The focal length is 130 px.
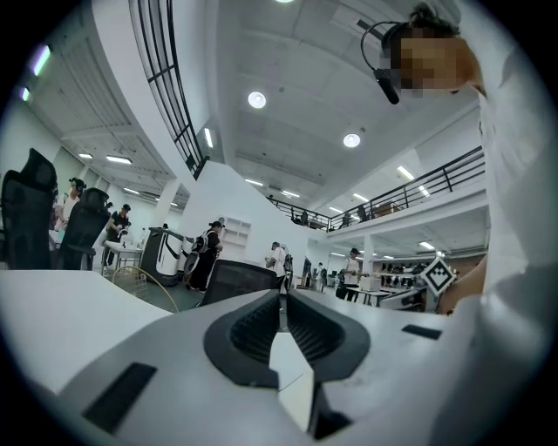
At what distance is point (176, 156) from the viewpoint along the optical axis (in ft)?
7.68

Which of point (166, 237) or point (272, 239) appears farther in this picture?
point (272, 239)

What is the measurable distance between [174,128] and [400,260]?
263.25 inches

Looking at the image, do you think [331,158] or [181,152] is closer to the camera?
[181,152]

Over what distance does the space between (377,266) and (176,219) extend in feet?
26.50

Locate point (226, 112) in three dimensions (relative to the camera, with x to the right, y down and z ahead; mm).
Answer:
(-1897, -3884, 3626)

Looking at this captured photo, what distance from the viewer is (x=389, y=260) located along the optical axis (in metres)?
3.31

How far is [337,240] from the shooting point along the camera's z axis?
5.39 m

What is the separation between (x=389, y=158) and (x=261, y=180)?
6825 mm

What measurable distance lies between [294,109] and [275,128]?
1143 mm

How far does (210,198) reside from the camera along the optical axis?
3628 mm

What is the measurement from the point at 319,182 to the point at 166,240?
718.8cm

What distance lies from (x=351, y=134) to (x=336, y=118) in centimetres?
103.9

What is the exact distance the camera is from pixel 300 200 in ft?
29.97

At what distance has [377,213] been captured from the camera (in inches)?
149.49

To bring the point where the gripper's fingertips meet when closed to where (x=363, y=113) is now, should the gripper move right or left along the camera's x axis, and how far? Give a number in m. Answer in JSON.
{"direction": "right", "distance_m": 2.722}

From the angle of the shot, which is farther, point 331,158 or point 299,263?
point 331,158

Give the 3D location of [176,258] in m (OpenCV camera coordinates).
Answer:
(-2.069, 0.711, 2.178)

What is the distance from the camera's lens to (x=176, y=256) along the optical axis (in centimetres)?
218.6

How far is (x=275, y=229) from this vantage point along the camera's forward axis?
3.94 meters

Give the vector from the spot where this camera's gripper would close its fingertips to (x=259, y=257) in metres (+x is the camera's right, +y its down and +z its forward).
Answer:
(-0.591, 0.919, 3.471)

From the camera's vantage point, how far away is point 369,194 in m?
6.39

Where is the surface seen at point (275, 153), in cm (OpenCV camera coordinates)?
(-24.9, -335.9, 592.8)

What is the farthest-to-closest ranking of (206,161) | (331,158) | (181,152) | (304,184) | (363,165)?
1. (304,184)
2. (331,158)
3. (363,165)
4. (206,161)
5. (181,152)

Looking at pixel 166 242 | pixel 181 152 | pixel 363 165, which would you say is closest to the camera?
pixel 166 242

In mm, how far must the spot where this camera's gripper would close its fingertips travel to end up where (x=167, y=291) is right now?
2856

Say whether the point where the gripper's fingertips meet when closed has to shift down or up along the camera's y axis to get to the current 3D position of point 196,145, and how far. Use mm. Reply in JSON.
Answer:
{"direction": "up", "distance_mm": 2355}
